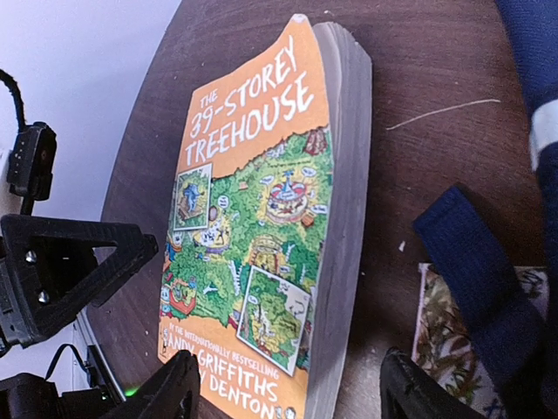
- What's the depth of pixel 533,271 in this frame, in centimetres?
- About 7.9 centimetres.
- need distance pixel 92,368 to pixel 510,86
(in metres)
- Somewhere around 0.509 metres.
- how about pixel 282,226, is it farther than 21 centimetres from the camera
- No
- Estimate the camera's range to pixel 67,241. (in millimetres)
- Pixel 67,241 sits about 123 millimetres away.
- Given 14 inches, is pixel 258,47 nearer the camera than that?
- Yes
